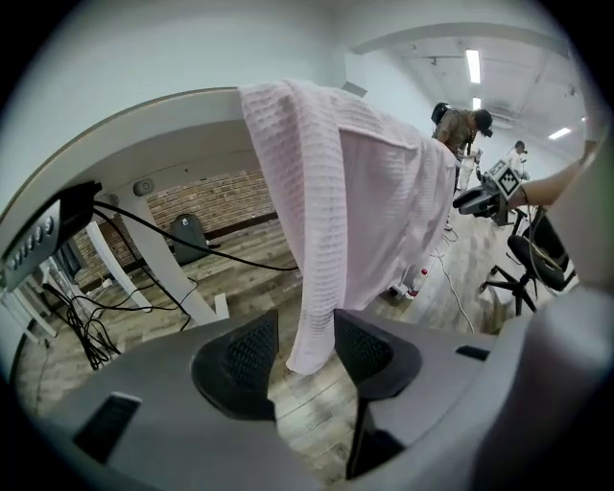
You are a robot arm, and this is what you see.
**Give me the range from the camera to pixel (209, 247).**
127.6 cm

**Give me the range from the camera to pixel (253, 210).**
156.7 cm

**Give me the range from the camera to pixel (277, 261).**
113.5 cm

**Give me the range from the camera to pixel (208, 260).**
113.3 cm

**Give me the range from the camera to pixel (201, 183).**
112.8 cm

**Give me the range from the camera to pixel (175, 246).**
100.7 cm

